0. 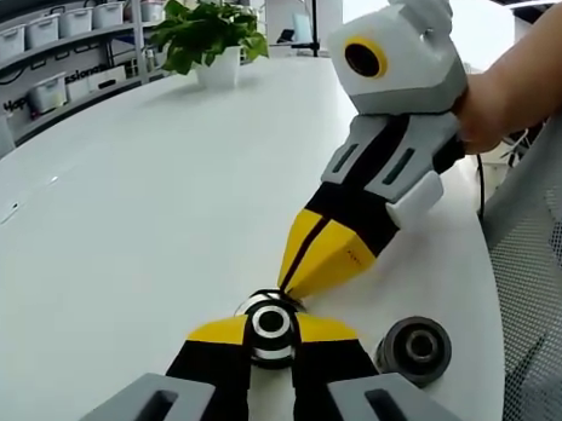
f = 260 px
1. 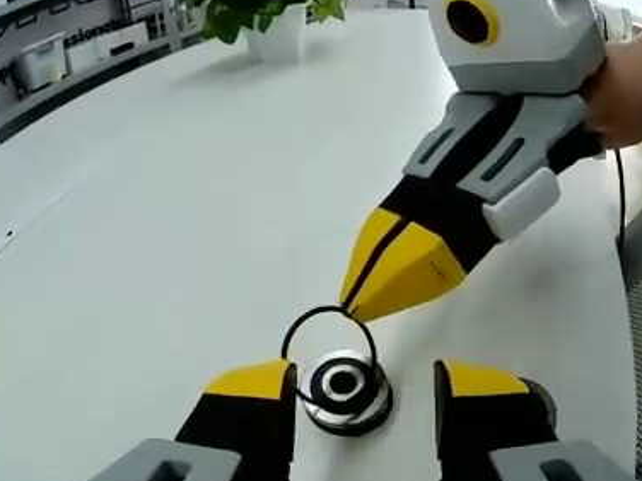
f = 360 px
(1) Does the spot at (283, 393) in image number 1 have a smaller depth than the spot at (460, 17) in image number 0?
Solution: yes
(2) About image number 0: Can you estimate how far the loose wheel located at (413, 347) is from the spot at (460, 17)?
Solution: 5.993m
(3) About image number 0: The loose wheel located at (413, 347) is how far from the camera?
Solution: 0.106m
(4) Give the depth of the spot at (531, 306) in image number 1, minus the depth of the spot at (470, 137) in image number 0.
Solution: 0.060m
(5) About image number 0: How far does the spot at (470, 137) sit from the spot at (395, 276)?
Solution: 0.113m
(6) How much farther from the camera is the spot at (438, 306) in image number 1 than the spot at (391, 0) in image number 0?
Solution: 0.102m
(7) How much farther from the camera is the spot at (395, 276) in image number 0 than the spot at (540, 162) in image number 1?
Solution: 0.052m
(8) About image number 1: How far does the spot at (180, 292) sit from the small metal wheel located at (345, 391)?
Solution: 0.142m
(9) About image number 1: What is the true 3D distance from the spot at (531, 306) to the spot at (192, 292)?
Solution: 0.224m
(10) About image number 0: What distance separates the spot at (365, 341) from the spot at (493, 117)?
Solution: 0.168m
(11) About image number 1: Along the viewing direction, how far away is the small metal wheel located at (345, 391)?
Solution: 0.159m
